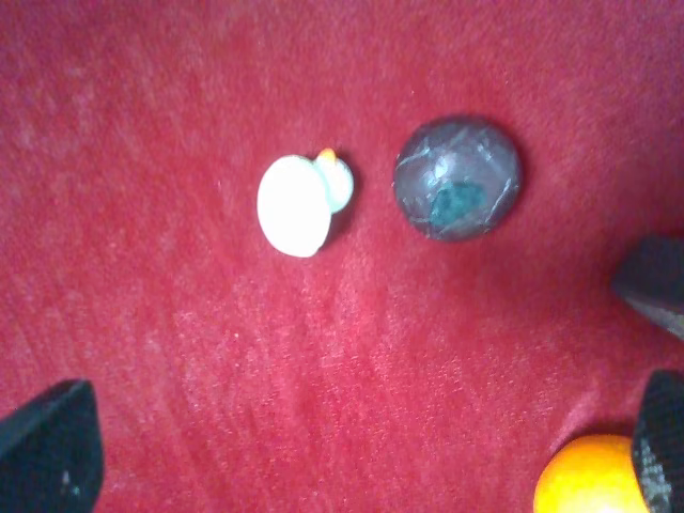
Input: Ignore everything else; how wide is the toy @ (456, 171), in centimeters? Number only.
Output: 5.6
